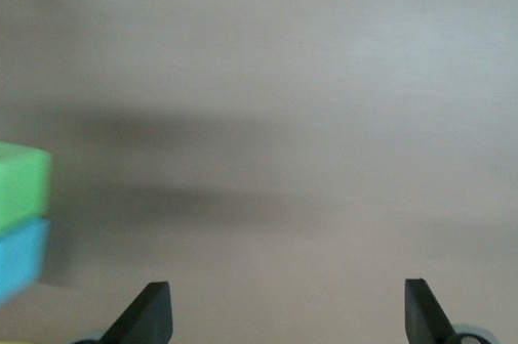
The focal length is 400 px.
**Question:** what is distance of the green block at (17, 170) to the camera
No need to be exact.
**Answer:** 13 inches

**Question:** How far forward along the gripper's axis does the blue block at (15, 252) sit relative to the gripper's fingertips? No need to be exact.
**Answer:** 7 inches

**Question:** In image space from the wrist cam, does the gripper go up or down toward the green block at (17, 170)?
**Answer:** up

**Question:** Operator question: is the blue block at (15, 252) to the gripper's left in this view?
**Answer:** yes

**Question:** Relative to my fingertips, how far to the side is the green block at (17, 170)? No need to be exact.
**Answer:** left 10 inches

